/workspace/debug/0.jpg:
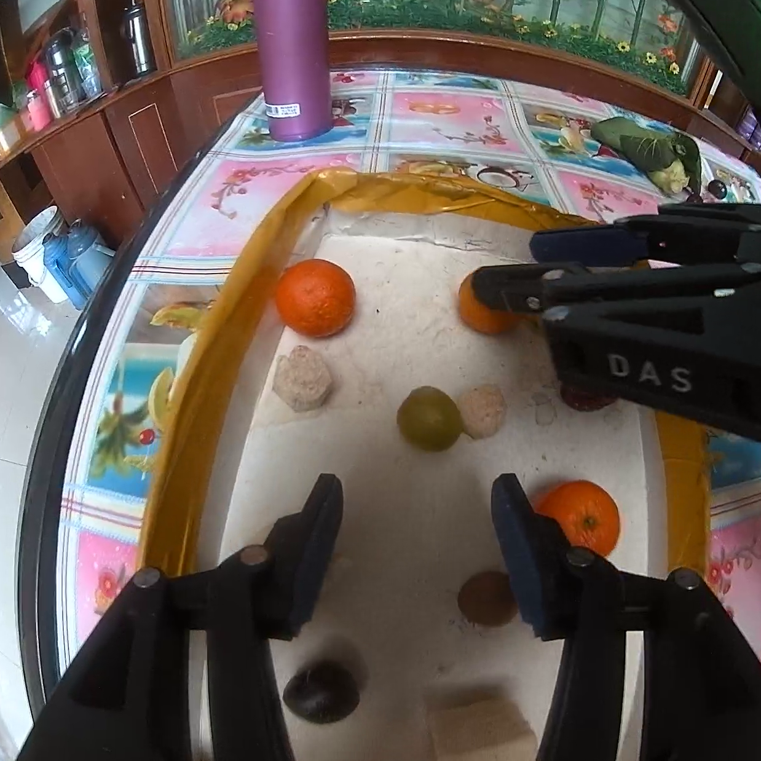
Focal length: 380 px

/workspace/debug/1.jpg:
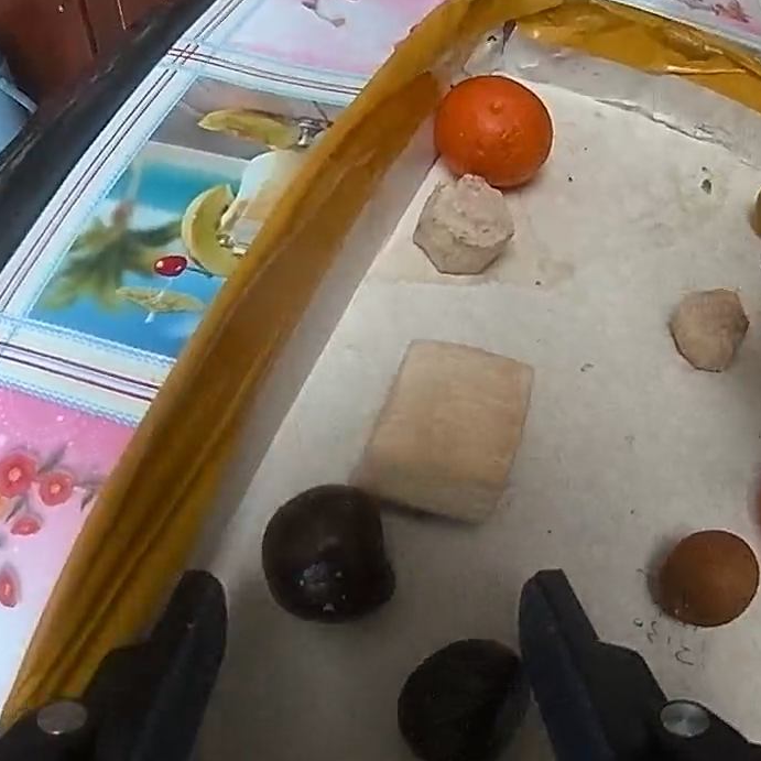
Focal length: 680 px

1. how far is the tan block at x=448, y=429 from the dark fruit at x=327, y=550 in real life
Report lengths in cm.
3.2
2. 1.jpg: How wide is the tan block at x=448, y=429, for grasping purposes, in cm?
2.8
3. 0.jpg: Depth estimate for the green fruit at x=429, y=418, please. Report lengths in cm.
14.0
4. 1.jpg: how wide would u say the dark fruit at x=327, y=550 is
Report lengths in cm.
2.4
